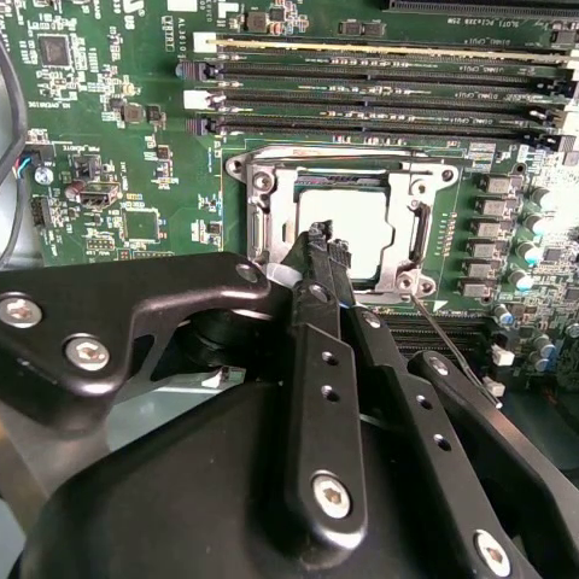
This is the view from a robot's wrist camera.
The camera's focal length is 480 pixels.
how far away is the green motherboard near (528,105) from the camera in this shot 19 centimeters
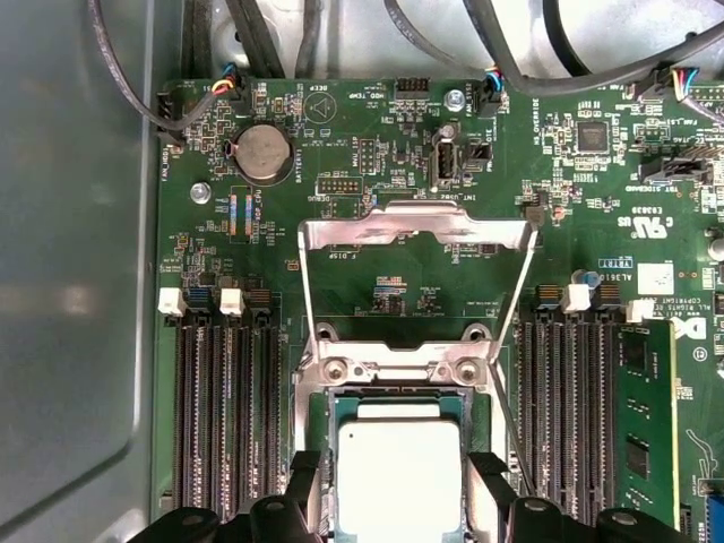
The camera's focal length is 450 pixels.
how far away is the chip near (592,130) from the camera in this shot 17 centimeters
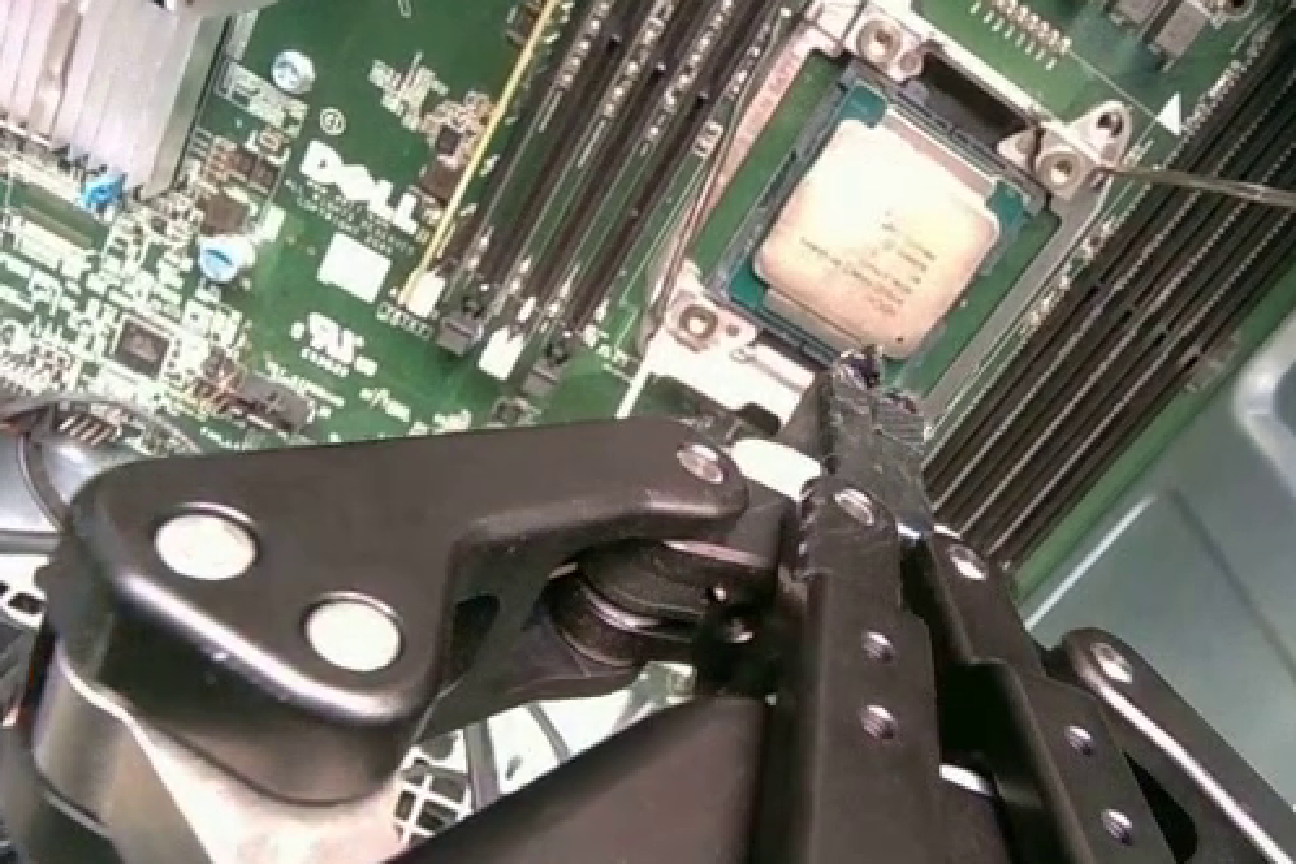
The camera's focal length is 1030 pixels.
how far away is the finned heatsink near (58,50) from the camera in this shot 20 centimeters
